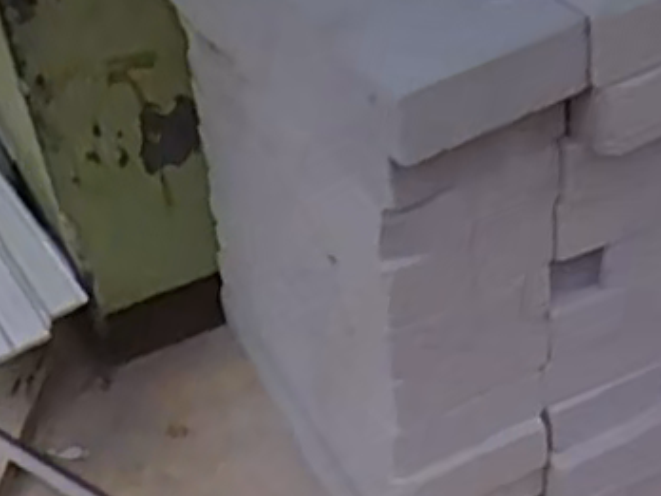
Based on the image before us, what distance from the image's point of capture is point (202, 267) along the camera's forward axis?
1855 millimetres

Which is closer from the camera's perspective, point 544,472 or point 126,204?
point 544,472

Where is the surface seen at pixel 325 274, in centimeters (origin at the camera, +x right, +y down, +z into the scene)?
(-0.5, 3.0, 136.2)

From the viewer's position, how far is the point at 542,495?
4.964ft

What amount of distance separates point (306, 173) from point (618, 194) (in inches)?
12.94

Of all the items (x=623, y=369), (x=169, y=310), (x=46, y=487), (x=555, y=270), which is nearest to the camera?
(x=555, y=270)

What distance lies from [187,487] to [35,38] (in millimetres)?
631

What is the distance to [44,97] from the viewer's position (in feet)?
5.208

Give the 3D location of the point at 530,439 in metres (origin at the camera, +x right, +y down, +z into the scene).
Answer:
(0.242, 0.232, 1.463)

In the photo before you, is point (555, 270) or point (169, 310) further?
point (169, 310)

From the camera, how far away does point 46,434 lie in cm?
176.7

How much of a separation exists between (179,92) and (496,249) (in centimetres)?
59.5

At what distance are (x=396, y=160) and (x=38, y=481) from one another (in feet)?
2.746

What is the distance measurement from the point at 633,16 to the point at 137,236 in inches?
34.12

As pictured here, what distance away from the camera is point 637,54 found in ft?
3.767

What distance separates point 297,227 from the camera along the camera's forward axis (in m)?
1.354

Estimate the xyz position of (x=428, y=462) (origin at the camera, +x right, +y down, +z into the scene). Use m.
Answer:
(0.114, 0.249, 1.405)

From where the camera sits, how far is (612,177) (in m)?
1.254

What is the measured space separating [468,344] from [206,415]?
1.884 feet

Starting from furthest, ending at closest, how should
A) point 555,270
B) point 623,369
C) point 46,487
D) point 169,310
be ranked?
1. point 169,310
2. point 46,487
3. point 623,369
4. point 555,270

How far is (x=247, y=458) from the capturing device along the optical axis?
1.692 meters

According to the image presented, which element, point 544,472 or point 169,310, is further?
point 169,310

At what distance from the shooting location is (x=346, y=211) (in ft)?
4.026
